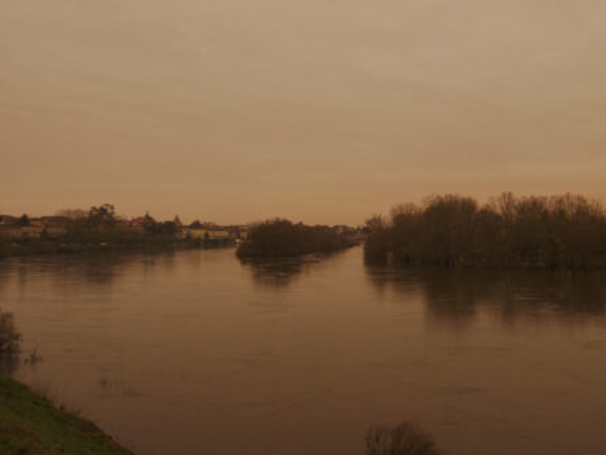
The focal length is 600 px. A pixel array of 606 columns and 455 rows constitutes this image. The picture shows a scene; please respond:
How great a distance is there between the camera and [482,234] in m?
61.3

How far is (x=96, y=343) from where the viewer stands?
82.0 feet

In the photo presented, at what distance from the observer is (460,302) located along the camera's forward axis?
3370cm

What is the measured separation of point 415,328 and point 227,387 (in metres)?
10.7

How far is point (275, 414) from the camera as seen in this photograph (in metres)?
15.4

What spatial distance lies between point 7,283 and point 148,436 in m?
37.8

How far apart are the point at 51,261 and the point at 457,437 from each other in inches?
2677

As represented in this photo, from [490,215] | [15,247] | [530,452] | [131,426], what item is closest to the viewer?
[530,452]

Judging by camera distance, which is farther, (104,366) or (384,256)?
(384,256)

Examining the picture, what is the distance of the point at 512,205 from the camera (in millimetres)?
69583

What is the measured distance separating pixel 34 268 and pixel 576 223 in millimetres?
52065

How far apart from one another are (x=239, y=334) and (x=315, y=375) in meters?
7.96

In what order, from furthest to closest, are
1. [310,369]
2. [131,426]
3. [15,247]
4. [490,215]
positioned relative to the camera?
[15,247] > [490,215] > [310,369] > [131,426]

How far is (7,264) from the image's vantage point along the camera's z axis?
6939cm

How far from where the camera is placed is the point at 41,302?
3701 cm

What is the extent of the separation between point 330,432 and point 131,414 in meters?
5.26

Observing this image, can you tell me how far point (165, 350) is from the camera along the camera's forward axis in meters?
23.3

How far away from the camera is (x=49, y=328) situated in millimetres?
28324

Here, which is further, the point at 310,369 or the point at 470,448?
the point at 310,369

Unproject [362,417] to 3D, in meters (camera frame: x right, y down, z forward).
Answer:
(1.55, 4.59, 14.79)

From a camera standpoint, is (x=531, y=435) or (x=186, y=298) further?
(x=186, y=298)

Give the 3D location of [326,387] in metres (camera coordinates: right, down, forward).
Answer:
(0.82, 4.54, 17.55)

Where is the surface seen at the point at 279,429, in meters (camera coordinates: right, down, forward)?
(-0.41, 4.60, 14.35)
